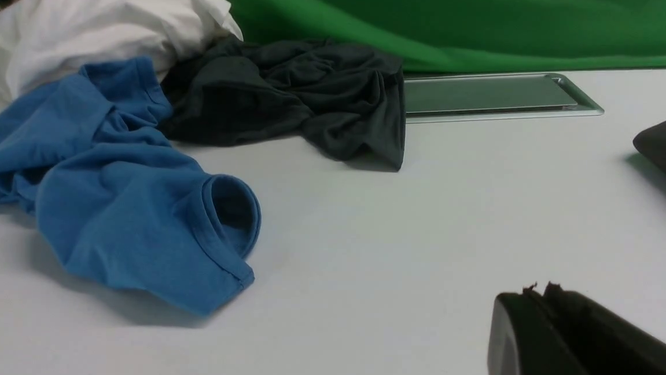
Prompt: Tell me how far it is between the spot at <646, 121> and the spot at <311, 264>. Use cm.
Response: 40.2 centimetres

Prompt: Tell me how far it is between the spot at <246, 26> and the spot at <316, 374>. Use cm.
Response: 44.9 centimetres

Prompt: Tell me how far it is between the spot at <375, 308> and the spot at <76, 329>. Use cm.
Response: 18.4 centimetres

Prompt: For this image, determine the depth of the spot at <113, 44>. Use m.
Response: 0.491 metres

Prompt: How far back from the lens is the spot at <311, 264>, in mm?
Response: 365 millimetres

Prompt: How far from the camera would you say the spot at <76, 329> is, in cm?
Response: 32.1 centimetres

